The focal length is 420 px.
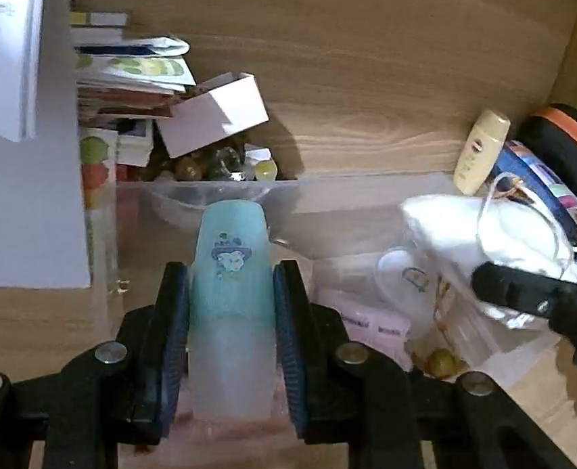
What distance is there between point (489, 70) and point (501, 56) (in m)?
0.023

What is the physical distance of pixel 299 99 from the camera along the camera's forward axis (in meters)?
0.350

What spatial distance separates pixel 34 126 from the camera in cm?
12.1

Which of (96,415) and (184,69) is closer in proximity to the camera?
(96,415)

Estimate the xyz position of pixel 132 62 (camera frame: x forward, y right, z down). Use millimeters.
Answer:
(201, -84, -92)

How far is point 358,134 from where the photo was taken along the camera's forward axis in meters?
0.399

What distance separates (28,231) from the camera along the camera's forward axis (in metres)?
0.206

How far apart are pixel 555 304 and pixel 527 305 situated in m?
0.014

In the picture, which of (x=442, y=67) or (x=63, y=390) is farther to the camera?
(x=442, y=67)

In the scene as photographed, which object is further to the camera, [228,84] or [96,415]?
[228,84]

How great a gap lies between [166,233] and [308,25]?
0.199m

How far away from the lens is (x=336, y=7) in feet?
0.992

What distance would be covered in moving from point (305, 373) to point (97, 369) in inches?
1.64

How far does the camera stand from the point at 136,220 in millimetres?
246

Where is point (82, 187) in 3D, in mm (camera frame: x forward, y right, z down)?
(213, -115, -24)

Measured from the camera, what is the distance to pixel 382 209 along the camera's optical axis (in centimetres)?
31.2

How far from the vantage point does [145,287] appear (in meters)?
0.263
